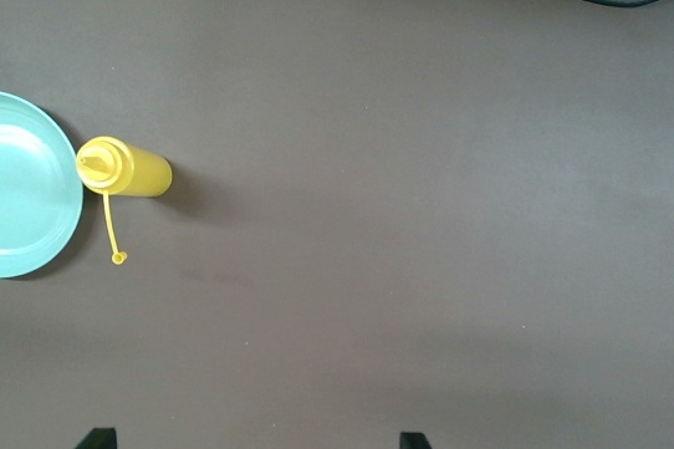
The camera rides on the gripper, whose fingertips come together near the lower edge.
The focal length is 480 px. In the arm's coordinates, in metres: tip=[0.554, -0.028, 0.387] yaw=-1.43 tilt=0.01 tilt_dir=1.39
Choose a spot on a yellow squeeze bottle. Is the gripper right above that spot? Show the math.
Yellow squeeze bottle: pixel (112, 166)
Going straight down, the gripper lands at: (283, 281)
Offset right in the picture ~ -0.133 m
Offset up in the picture ~ 0.117 m
Picture right, in the arm's axes = (cos(yaw), sin(yaw)) = (cos(-1.43), sin(-1.43)) = (0.140, -0.990)
Picture up, in the arm's axes = (-sin(yaw), cos(yaw)) = (0.990, 0.140)
Move = offset right * picture right + offset up * picture up = -0.133 * (0.140, -0.990) + 0.117 * (0.990, 0.140) = (0.097, 0.148) m
Target = tip + move = (0.554, -0.028) + (0.097, 0.148) = (0.651, 0.120) m
Length of the move = sqrt(0.097**2 + 0.148**2) = 0.177 m
Lined up (within 0.02 m)? 0.177 >= 0.02, so no
